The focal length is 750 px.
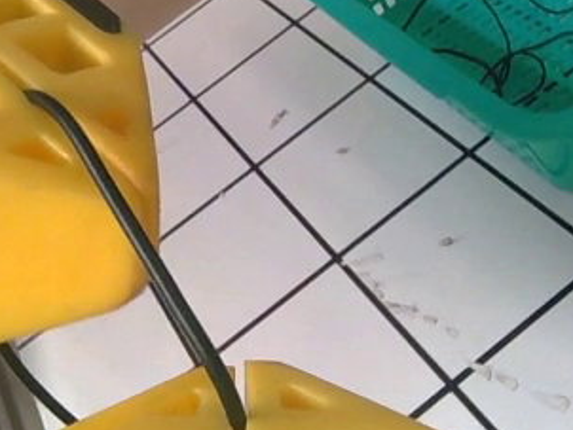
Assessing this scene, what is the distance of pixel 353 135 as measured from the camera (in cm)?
49.1

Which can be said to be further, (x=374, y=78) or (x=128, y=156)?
(x=374, y=78)

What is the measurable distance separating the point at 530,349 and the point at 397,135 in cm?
16.1

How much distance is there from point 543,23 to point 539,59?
51mm

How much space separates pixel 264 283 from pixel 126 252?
36.7cm

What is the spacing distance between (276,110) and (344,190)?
0.096 metres

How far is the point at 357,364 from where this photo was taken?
0.402 m

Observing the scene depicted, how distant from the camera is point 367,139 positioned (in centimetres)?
48.5

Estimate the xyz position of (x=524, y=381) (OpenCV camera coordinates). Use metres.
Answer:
(0.109, 0.076, 0.366)

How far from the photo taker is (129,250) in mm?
86

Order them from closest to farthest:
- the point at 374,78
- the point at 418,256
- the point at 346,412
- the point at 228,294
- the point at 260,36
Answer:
1. the point at 346,412
2. the point at 418,256
3. the point at 228,294
4. the point at 374,78
5. the point at 260,36

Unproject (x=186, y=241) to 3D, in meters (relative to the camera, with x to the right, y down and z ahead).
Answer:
(-0.066, 0.017, 0.492)

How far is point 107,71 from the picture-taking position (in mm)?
99

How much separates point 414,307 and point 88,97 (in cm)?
33.4

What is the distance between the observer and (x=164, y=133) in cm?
56.1

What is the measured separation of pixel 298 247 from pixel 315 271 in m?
0.022

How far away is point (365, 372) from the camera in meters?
0.397

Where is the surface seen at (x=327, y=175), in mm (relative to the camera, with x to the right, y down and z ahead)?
(25, -26, 479)

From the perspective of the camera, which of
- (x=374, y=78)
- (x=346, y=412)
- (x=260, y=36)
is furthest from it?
(x=260, y=36)

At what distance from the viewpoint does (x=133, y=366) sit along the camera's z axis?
0.452 metres

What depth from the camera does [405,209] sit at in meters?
0.444

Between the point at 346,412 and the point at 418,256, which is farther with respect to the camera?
the point at 418,256

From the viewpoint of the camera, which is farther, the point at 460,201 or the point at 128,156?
the point at 460,201
